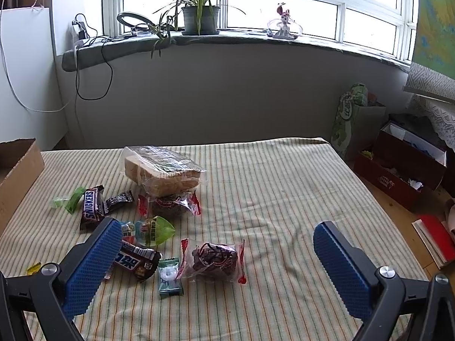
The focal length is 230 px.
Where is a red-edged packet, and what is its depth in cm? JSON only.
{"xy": [172, 207], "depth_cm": 28.9}
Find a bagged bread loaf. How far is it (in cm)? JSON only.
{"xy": [161, 171], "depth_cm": 29.2}
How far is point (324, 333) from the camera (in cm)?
15.9
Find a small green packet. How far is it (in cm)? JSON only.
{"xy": [169, 287], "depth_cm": 21.0}
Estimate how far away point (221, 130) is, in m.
0.87
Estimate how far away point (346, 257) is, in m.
0.07
